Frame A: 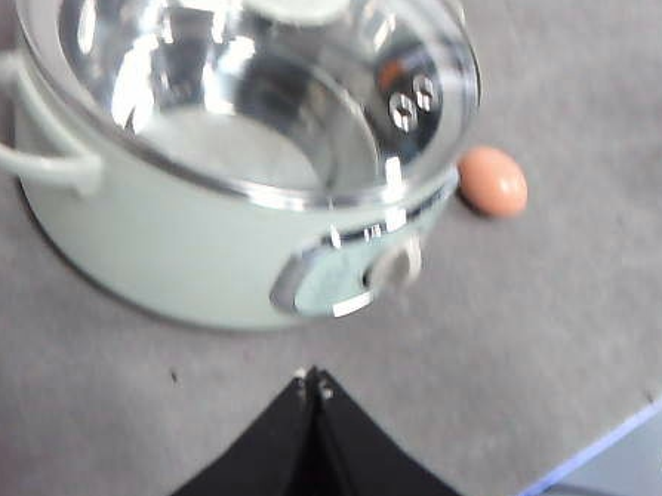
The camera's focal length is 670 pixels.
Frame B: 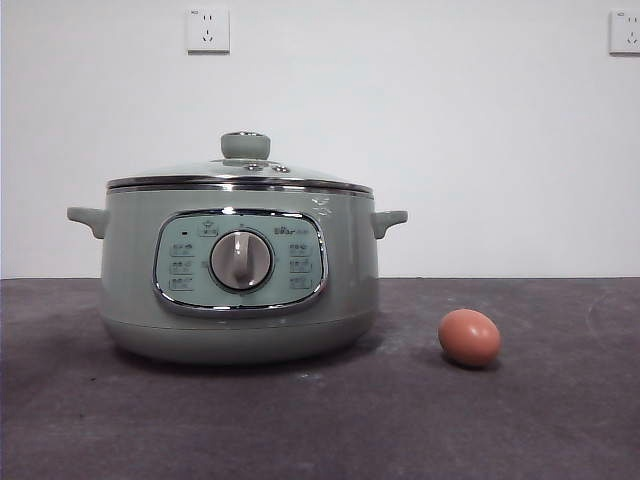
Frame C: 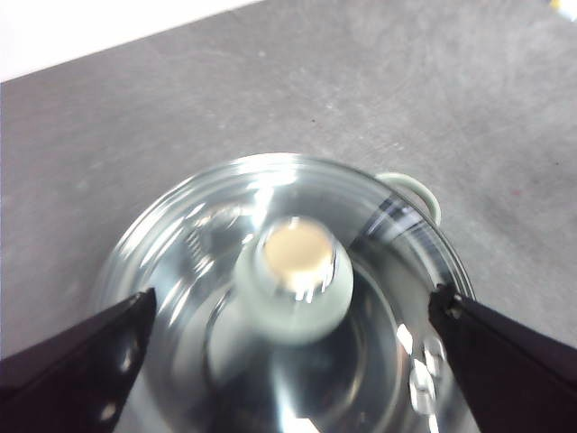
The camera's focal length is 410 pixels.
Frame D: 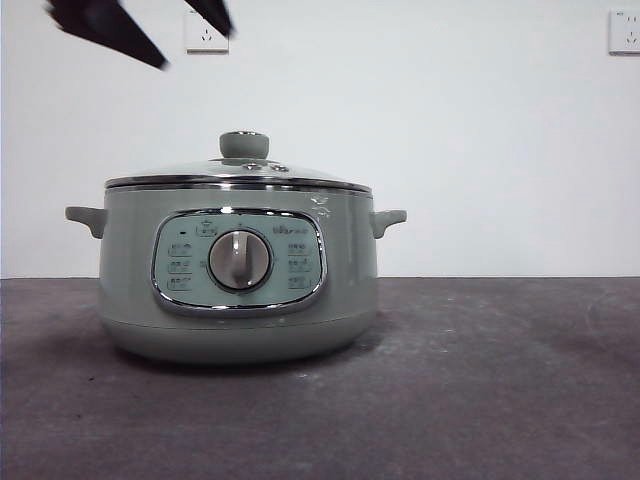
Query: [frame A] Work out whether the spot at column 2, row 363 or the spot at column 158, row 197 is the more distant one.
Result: spot at column 2, row 363
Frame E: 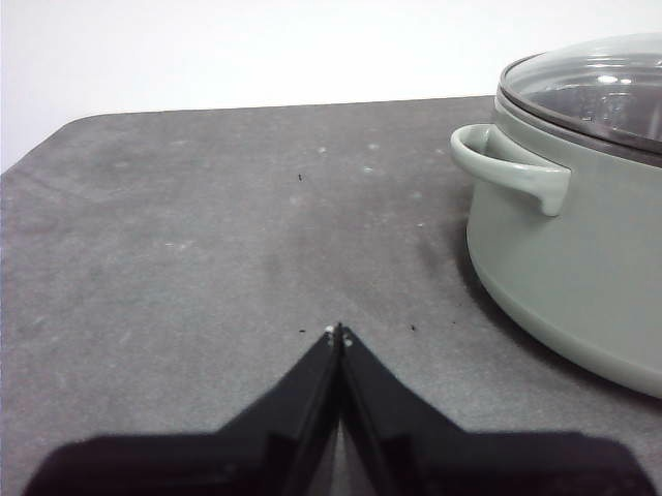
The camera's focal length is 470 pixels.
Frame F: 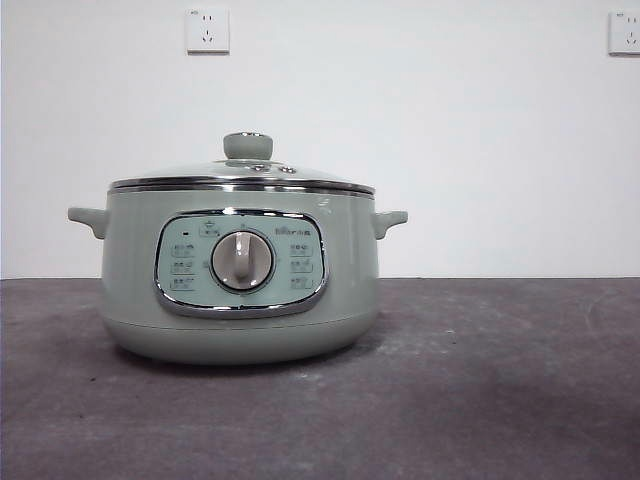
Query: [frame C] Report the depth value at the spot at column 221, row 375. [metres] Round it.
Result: 0.35
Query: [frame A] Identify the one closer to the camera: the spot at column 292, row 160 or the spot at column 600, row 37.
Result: spot at column 292, row 160
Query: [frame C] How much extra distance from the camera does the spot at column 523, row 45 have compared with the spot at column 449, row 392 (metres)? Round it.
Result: 0.46
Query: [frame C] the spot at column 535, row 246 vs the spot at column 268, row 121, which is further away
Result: spot at column 268, row 121
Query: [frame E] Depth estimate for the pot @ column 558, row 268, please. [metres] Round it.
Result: 0.24
